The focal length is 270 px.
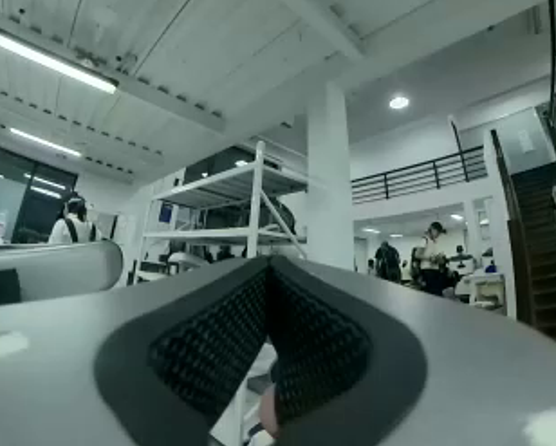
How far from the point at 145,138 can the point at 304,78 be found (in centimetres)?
297.9

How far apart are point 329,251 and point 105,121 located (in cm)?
377.3

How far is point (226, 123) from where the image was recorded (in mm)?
3237

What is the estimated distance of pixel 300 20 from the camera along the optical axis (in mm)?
1660

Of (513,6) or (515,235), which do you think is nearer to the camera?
(513,6)

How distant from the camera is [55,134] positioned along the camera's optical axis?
3891mm

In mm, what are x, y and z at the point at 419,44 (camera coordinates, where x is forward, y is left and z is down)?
(1541, -1056, -1206)

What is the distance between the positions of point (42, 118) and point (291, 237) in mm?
4473

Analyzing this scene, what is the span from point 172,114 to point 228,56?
3.478ft

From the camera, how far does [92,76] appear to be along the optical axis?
6.110ft

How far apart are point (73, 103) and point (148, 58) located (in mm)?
1896

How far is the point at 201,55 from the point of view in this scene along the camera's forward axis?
2082 mm

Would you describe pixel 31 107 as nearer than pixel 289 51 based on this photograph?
No

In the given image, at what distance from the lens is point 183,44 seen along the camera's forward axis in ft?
6.382

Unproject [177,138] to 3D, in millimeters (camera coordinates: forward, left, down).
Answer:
(3936, 1566, -1244)

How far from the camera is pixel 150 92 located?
2.575 m

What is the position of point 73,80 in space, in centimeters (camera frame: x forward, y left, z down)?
(249.3, 250.7, -152.1)

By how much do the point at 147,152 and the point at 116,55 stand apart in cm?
262.5

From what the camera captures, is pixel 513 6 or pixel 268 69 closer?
pixel 513 6

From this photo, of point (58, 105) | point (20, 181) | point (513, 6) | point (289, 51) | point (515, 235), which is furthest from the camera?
point (20, 181)

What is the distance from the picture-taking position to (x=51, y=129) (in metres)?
3.728

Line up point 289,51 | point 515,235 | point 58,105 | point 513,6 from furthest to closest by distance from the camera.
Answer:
point 58,105 → point 515,235 → point 289,51 → point 513,6

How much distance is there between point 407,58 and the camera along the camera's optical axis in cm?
169.8
